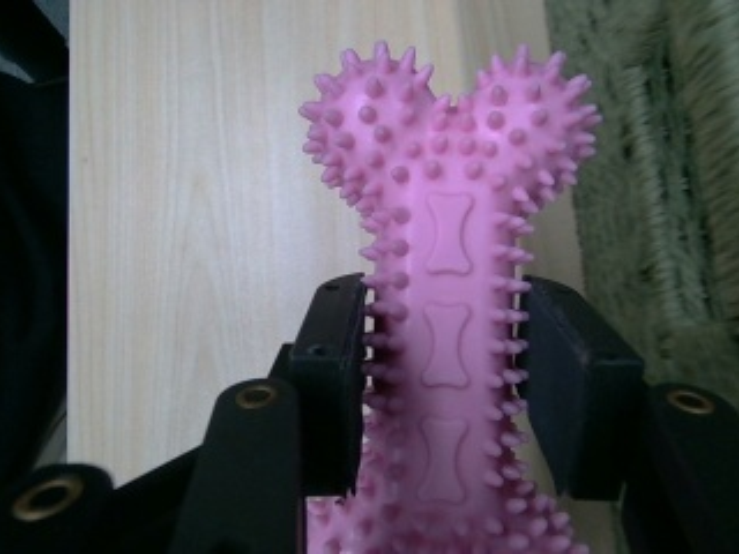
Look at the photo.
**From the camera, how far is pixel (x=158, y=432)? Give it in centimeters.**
24 centimeters

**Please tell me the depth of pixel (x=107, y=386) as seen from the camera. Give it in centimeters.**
25 centimeters

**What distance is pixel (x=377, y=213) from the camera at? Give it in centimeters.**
8 centimeters

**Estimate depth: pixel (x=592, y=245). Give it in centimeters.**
20 centimeters

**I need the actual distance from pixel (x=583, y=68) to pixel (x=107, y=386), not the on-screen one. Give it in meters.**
0.26 meters

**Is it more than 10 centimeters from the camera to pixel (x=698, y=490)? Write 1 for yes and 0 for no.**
0

